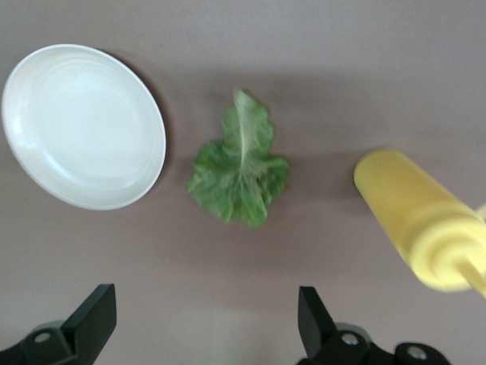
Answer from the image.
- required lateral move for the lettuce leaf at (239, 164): Right.
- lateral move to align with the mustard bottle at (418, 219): Right 15.6 centimeters.
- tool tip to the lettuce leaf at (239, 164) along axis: 21.6 centimeters.
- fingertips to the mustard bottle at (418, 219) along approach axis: 7.6 centimeters.
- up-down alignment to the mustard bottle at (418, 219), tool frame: Up 2.0 centimeters.
